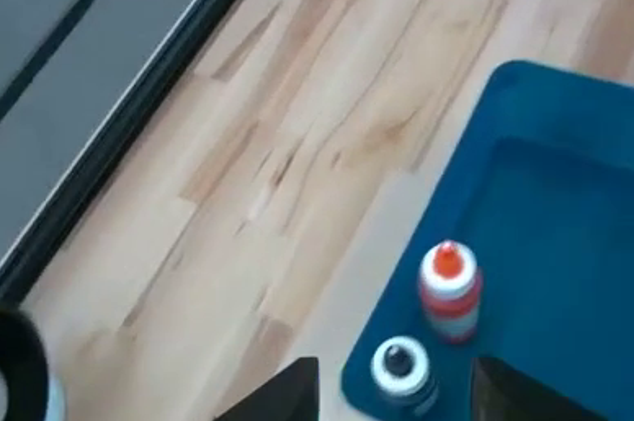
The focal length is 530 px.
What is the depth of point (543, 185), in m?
0.39
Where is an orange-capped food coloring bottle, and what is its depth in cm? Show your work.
Pixel: (450, 271)
Opposite edges: (419, 291), (481, 291)
Apparent span = 481 - 419 = 62 px
Physical span ~ 3.4 cm
Depth = focal length * physical span / apparent span = 530 * 3.4 / 62 = 29.1 cm
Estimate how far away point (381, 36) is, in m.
0.47
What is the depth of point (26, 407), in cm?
33.5
